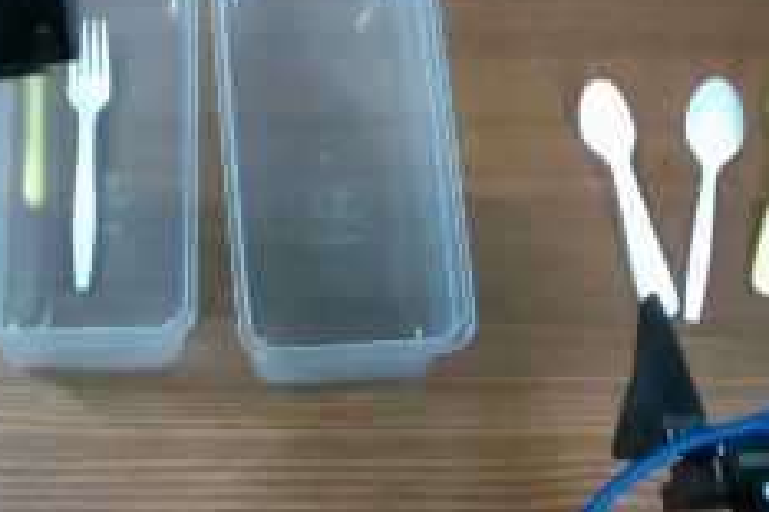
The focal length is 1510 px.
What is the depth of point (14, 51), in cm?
72.4
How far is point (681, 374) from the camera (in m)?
0.70
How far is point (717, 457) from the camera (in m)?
0.68
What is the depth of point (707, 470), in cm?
68.2
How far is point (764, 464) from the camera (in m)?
0.68
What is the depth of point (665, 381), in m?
0.69
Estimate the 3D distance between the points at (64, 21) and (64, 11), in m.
0.005
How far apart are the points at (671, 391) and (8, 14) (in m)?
0.35
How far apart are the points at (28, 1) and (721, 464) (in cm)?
38.5
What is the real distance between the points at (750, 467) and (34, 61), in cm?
38.0
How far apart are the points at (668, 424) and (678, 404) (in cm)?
1.2
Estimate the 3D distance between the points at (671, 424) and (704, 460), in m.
0.03
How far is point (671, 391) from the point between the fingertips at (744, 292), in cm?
8.7
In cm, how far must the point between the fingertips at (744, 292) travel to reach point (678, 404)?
9.2
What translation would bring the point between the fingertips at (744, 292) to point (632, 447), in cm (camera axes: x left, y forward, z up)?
6.3, -2.8, -7.3
